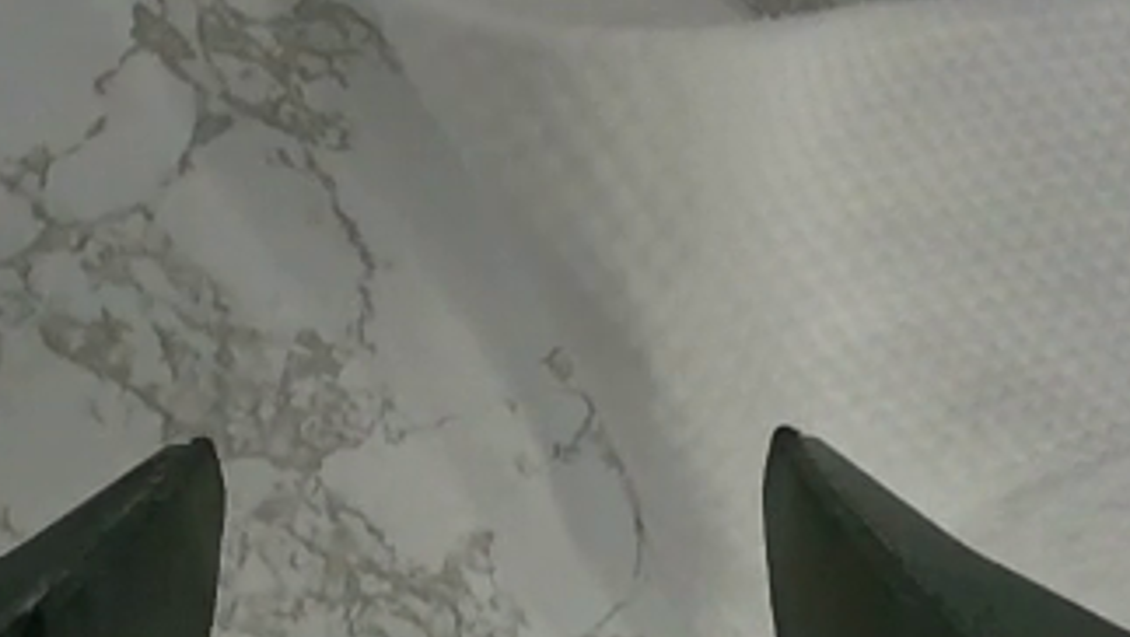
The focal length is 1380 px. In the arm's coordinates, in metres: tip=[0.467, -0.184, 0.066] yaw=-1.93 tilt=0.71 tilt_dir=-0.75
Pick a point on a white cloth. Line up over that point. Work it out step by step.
White cloth: at (1079, 253)
Spot straight below the gripper: (384, 348)
Offset right in the picture ≈ 0.106 m
Offset up in the picture ≈ 0.010 m
Picture right, in the arm's axes = (cos(yaw), sin(yaw)) = (cos(-1.93), sin(-1.93)) = (-0.352, -0.936)
Picture up, in the arm's axes = (-sin(yaw), cos(yaw)) = (0.936, -0.352)
Move = offset right · picture right + offset up · picture up = 0.106 · (-0.352, -0.936) + 0.010 · (0.936, -0.352) = (-0.028, -0.103) m
Goal = tip + move = (0.467, -0.184) + (-0.028, -0.103) = (0.439, -0.287) m
Distance to move = √((-0.028)² + (-0.103)²) = 0.107 m
Lined up to begin with (within 0.02 m)? 0.107 ≥ 0.02, so no
